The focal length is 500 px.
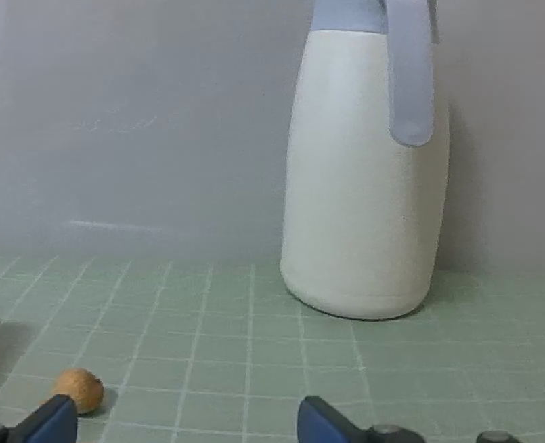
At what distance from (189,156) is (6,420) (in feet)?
1.02

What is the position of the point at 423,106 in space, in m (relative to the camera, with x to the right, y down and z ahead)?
(0.093, -0.071, 0.294)

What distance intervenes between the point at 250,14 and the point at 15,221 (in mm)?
330

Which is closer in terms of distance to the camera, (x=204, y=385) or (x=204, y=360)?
(x=204, y=385)

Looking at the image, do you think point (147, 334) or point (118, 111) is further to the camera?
point (118, 111)

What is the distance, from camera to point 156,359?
0.32 metres

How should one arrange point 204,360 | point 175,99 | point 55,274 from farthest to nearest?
1. point 175,99
2. point 55,274
3. point 204,360

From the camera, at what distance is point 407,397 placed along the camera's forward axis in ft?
0.97

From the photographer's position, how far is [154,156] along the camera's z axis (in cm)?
48.7

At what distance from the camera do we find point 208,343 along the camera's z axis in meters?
0.34

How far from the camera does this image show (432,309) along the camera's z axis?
1.356 feet

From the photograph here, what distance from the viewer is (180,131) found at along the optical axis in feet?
1.58

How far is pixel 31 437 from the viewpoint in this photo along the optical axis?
3.51 inches

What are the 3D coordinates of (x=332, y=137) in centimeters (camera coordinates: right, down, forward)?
(4.4, -6.0, 35.9)

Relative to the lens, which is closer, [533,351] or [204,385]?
[204,385]

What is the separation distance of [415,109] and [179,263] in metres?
0.27

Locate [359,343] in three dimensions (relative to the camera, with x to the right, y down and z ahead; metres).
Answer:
(0.064, 0.086, 0.355)

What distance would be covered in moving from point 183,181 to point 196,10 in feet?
0.56

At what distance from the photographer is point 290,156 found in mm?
397

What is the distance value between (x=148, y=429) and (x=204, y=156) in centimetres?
29.4

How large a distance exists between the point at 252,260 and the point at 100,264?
5.76 inches

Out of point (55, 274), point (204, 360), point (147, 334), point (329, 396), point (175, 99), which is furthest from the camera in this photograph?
point (175, 99)

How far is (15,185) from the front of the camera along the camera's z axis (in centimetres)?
49.3
